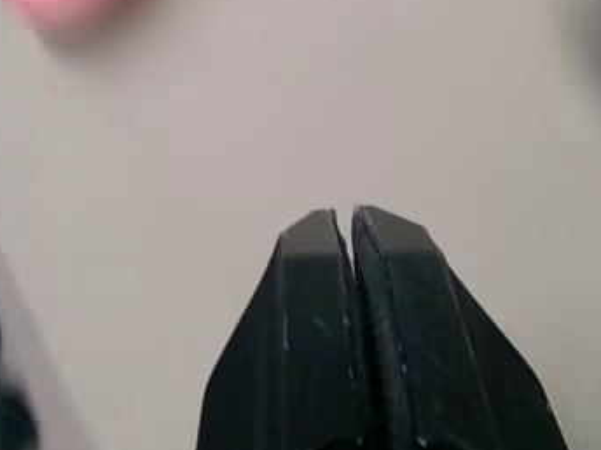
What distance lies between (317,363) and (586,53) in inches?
5.77

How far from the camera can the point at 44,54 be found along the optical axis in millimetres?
396

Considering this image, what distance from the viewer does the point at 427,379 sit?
0.065m

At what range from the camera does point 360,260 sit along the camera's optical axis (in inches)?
3.30

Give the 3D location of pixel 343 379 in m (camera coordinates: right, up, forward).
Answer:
(0.004, -0.014, 0.065)

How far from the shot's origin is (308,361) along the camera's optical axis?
6.6 cm

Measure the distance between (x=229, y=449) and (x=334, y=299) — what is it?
20 mm

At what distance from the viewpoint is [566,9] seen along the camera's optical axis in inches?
7.07

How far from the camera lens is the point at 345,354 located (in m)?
0.067

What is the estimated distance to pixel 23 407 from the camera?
50.0cm

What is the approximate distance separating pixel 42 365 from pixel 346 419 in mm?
449

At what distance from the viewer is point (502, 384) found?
0.220 feet

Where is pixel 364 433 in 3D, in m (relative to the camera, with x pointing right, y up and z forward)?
(0.006, -0.019, 0.063)

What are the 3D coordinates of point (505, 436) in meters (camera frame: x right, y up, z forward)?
(0.018, -0.019, 0.063)

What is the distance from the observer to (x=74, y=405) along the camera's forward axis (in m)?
0.442
